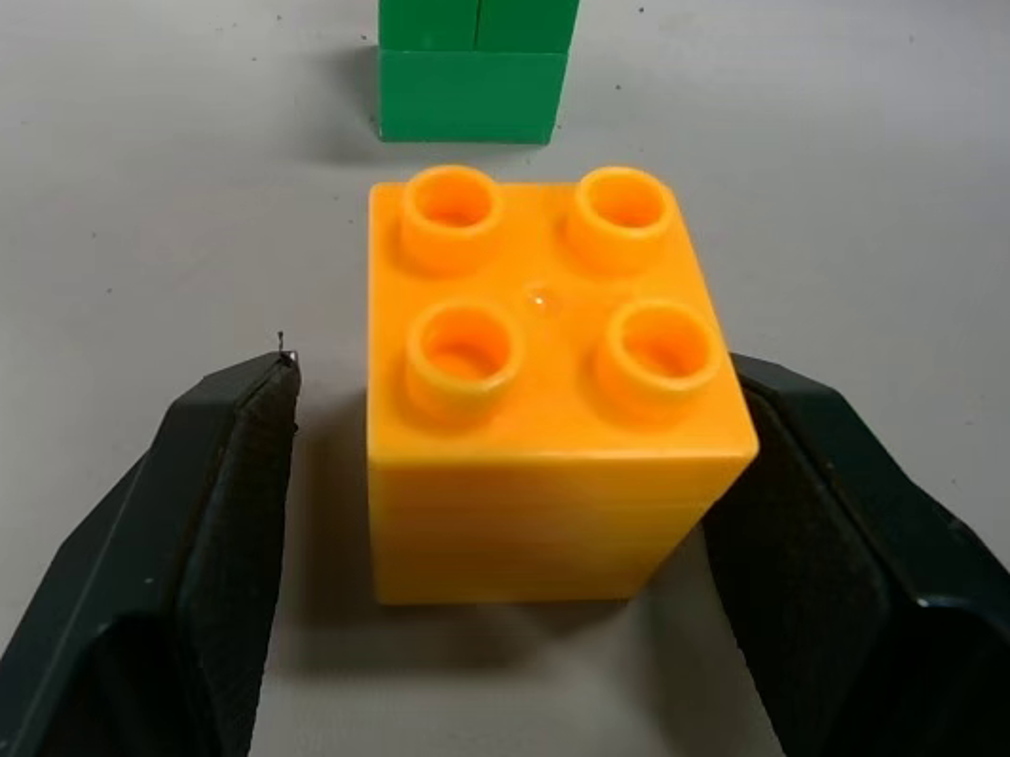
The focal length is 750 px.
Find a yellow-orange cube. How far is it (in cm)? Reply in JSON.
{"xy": [561, 427], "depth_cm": 6.6}
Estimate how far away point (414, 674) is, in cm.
8.5
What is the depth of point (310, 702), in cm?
8.2
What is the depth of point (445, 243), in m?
0.073
